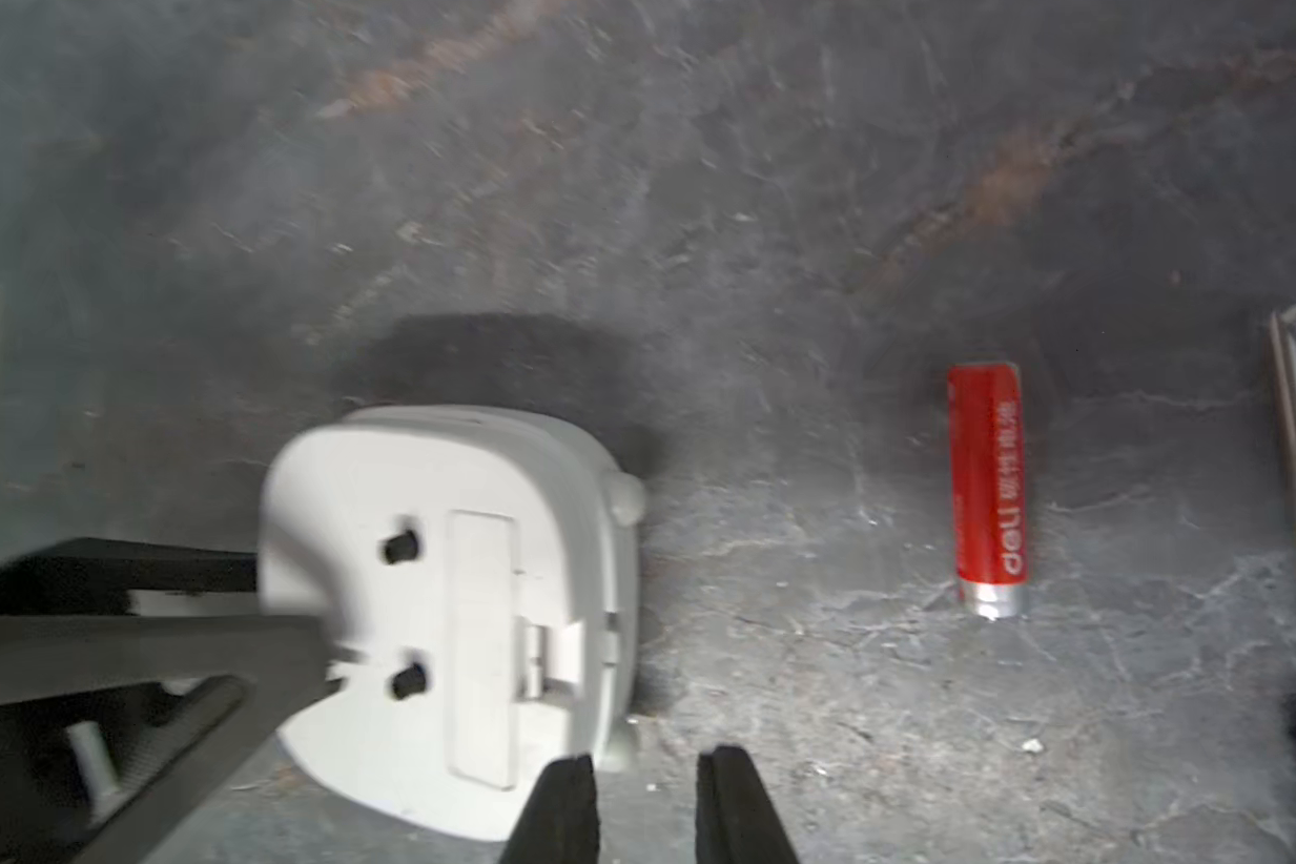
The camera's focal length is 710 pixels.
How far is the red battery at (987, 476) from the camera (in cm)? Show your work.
Actual size ≈ 4.8 cm
Edges: (983, 364), (993, 619)
Apparent size = √((993 - 983)² + (619 - 364)²) = 255 px
Distance = focal length × actual size / apparent size = 710 × 4.8 / 255 = 13.4 cm
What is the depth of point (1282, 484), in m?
0.133
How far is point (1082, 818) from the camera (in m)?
0.150
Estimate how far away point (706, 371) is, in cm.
17.3
